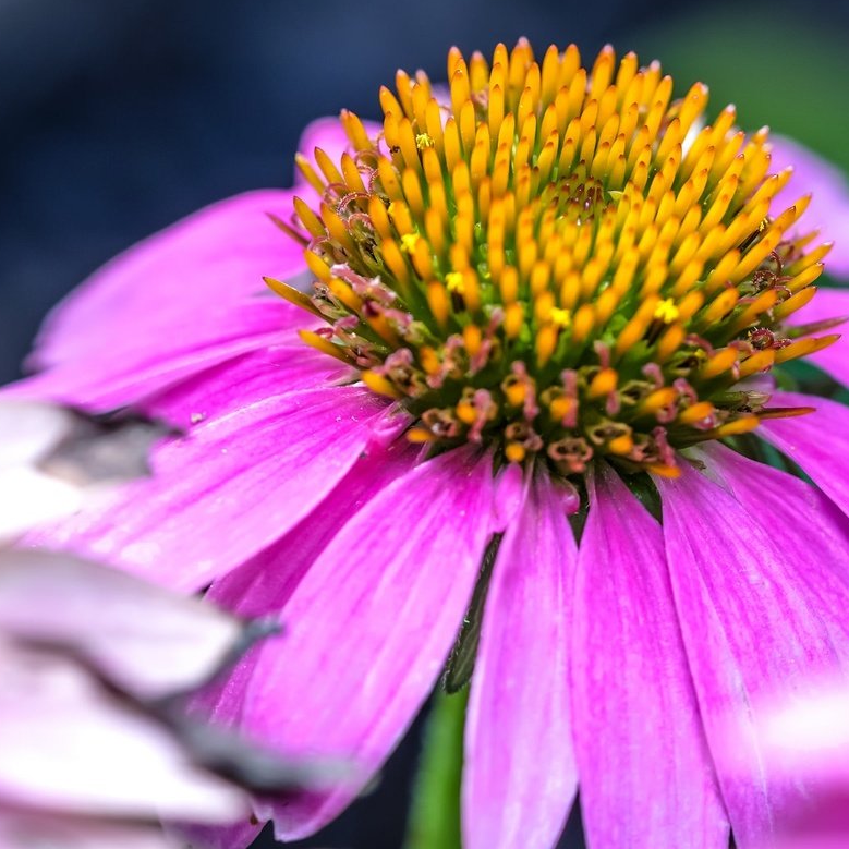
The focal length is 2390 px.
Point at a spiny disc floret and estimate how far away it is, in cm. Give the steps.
Position in the image: (558, 263)
Edges: (299, 213), (826, 326)
Size in the image = √((826 − 299)² + (326 − 213)²) = 539 px
True size ≈ 3.6 cm
Depth = focal length × true size ÷ size in the image = 2390 × 3.6 ÷ 539 = 16.0 cm
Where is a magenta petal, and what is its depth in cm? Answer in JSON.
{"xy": [520, 716], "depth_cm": 13.5}
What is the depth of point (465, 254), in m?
0.155
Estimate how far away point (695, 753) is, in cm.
13.7
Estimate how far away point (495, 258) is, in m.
0.156
